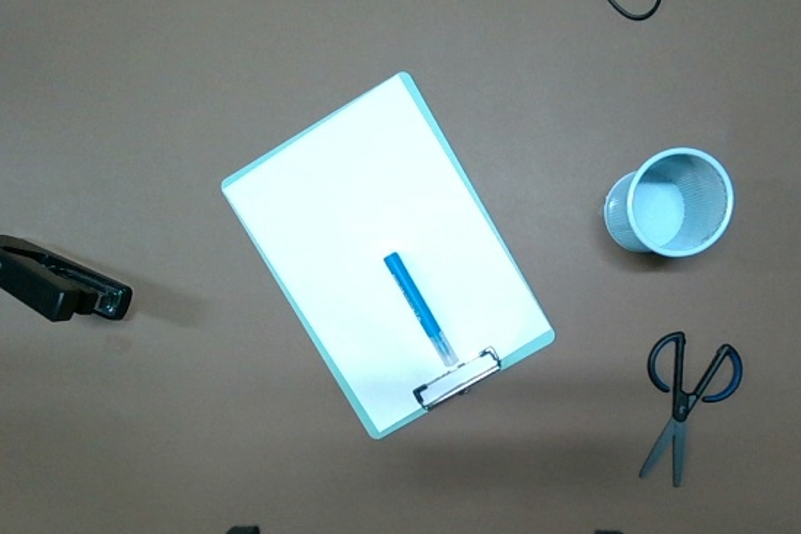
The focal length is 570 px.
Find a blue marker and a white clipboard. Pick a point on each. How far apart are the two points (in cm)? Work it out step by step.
Blue marker: at (394, 263), depth ≈ 56.3 cm
White clipboard: at (368, 184), depth ≈ 56.9 cm
Difference in the image plane ≈ 8.5 cm
Depth difference = 56.9 - 56.3 = 0.6 cm
Total distance = √(difference in the image plane² + depth difference²) = √(8.5² + 0.6²) = 8.5 cm
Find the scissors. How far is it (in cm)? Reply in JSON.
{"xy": [673, 435], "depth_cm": 59.0}
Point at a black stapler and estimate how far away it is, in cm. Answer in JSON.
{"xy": [56, 286], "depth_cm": 50.1}
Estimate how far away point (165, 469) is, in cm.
60.9
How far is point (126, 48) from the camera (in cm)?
55.9
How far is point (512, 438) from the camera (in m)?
0.597
